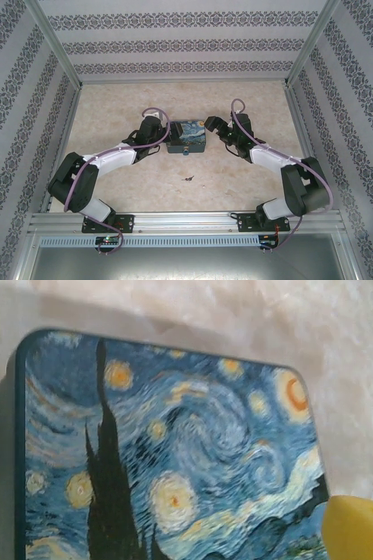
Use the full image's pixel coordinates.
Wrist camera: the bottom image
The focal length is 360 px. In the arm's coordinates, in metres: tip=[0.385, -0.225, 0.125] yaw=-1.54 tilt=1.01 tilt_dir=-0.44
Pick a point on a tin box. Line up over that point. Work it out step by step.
Tin box: pixel (160, 470)
Spot straight below the gripper: (87, 515)
Gap right in the image ≈ 0.031 m
Gap up in the image ≈ 0.017 m
Image right, in the arm's axes = (cos(yaw), sin(yaw)) = (cos(-1.54), sin(-1.54)) = (0.031, -1.000)
Image up, in the arm's axes = (-sin(yaw), cos(yaw)) = (1.000, 0.031)
Move = gap right × image right + gap up × image up = 0.031 × (0.031, -1.000) + 0.017 × (1.000, 0.031) = (0.018, -0.030) m
Target = tip + move = (0.385, -0.225) + (0.018, -0.030) = (0.403, -0.255) m
Distance to move = √(0.018² + (-0.030)²) = 0.035 m
Lined up before the move (within 0.02 m)? 0.035 ≥ 0.02, so no
